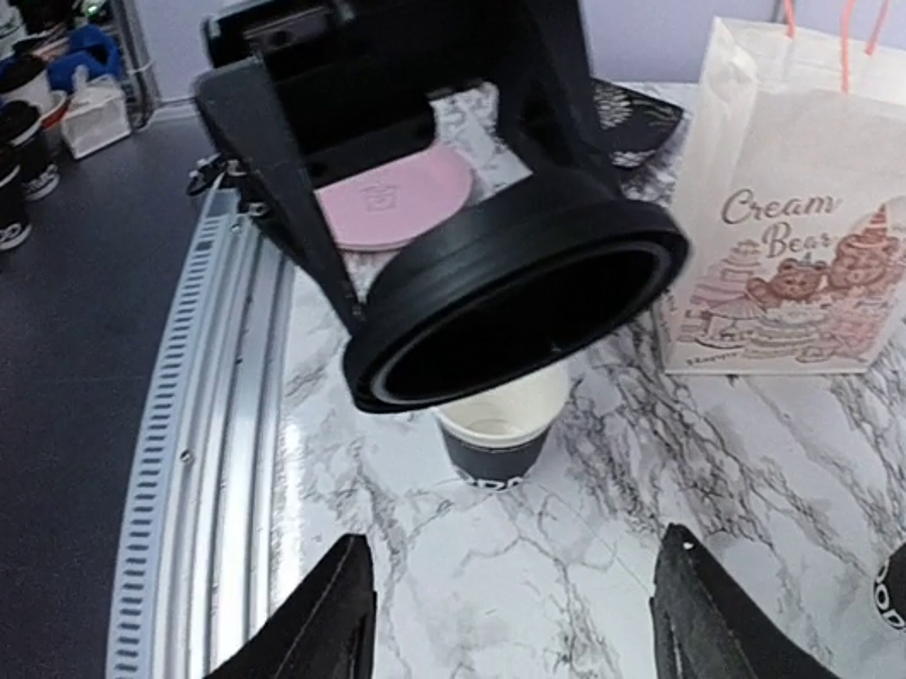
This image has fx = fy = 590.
Can you tell me the distance from the gripper's fingers to the cup at (494, 431) in inches? Number only.
9.2
